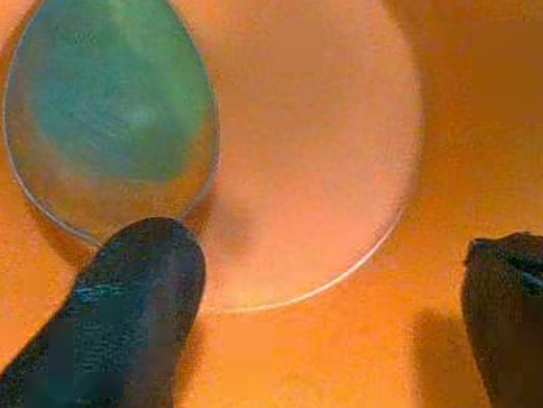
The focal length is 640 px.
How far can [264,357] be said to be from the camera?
5.21 inches

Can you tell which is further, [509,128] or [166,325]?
[509,128]

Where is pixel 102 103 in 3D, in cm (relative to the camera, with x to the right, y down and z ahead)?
(-3.6, -2.2, 13.7)

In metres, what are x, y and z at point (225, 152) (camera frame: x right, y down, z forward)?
(-0.011, -0.012, 0.146)

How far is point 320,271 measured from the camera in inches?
5.62

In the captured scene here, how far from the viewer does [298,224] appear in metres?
0.14

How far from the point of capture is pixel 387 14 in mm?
154

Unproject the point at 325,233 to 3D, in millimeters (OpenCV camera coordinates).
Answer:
(12, 7, 145)

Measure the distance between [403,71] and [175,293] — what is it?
0.303ft

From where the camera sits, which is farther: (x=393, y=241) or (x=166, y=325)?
(x=393, y=241)

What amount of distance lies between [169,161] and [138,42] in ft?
0.09

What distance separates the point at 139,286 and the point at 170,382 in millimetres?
15

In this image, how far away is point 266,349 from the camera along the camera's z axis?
134mm

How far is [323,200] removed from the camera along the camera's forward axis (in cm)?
14.6

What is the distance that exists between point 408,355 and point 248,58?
77 mm

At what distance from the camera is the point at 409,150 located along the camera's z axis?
15.0cm

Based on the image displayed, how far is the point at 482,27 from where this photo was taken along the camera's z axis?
0.14 meters

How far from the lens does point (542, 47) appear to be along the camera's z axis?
0.14 metres

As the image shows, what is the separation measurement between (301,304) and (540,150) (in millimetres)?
61

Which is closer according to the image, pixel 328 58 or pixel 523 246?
pixel 523 246
